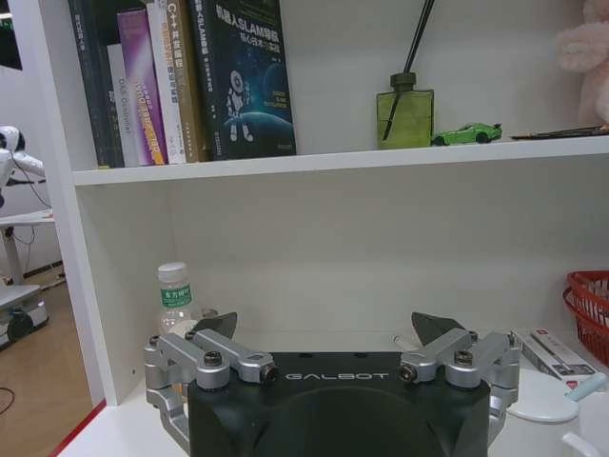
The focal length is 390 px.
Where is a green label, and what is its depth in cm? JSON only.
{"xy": [172, 297], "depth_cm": 53.5}
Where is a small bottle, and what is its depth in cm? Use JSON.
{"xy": [404, 109], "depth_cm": 61.7}
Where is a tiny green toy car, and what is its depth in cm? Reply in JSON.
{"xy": [487, 132], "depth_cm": 41.3}
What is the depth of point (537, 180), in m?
0.654
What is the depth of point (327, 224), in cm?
71.1
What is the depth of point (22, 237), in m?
3.637
